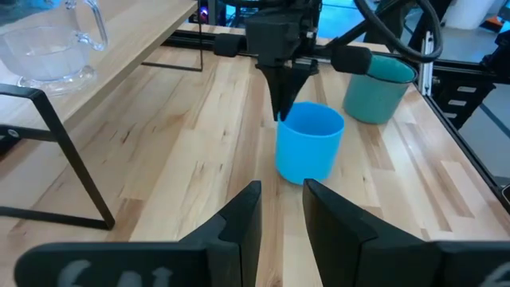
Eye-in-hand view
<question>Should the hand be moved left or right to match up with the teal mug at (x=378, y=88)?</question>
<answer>right</answer>
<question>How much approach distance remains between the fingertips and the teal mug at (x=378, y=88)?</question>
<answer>13.8 in</answer>
